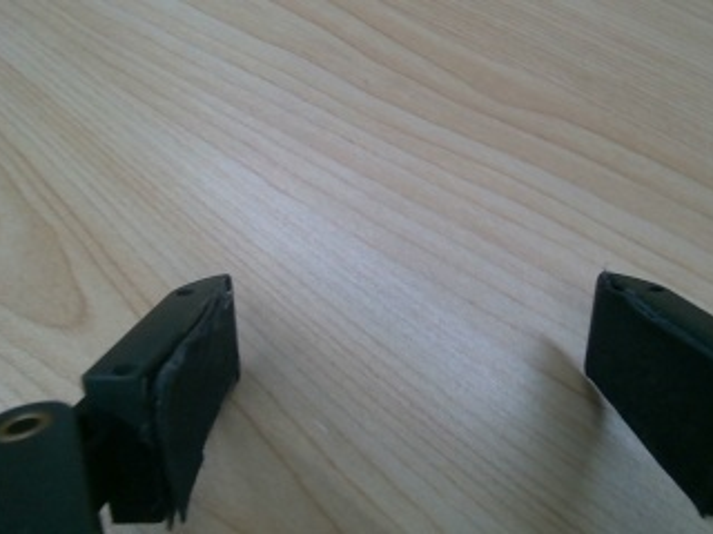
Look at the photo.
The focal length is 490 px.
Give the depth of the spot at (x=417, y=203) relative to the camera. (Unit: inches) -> 5.1 in.
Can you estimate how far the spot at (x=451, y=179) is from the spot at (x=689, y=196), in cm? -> 6.7 cm.
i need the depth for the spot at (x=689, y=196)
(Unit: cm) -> 13.1 cm.
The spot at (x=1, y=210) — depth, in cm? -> 12.7 cm.
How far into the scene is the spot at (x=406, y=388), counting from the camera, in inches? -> 4.1 in.
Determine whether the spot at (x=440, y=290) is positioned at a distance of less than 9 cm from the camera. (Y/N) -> N.
